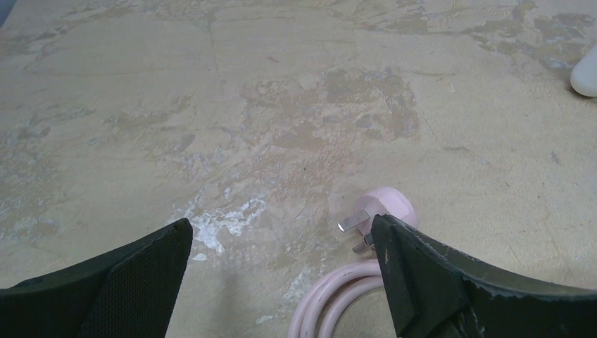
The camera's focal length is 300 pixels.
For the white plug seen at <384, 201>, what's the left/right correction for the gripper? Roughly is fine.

Right 56 mm.

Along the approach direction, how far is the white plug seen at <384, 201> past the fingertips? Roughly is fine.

24 mm.

